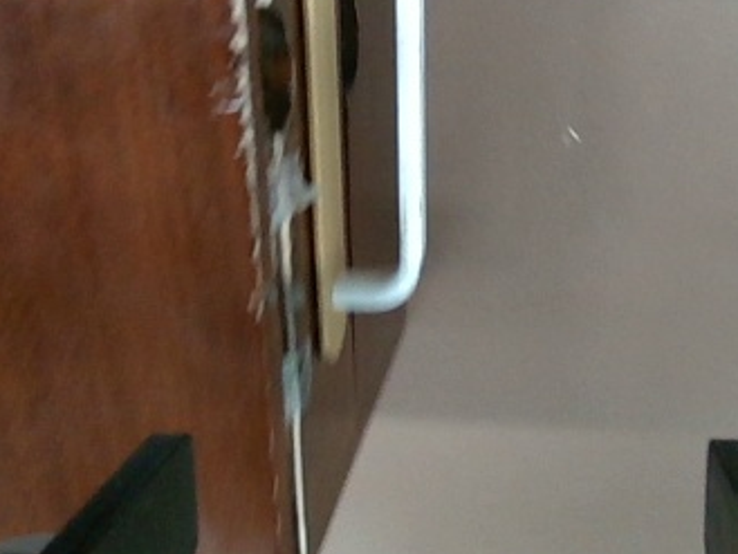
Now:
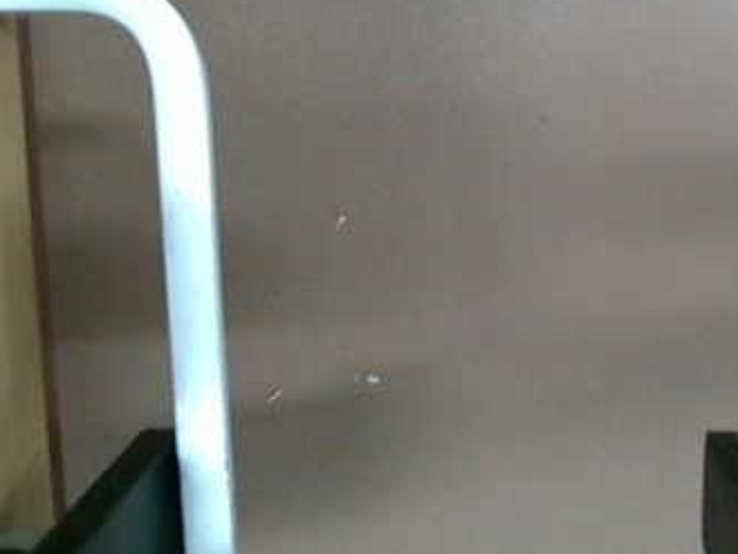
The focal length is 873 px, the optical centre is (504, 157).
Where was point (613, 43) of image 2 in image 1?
out of view
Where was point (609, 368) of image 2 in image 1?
out of view
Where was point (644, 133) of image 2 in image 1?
out of view
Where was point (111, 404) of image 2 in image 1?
[646, 82]
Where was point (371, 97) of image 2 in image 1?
out of view
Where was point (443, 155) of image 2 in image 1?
out of view
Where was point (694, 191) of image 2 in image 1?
out of view
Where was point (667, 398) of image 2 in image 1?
out of view
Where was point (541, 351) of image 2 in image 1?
out of view
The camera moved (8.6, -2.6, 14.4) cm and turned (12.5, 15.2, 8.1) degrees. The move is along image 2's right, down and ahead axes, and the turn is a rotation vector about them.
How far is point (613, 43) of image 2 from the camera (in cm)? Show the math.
Match in image 1: out of view, so can't triangulate
Depth by eye ~ 31.2 cm
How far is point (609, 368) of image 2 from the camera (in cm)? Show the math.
Match in image 1: out of view, so can't triangulate
Depth by eye ~ 32.1 cm
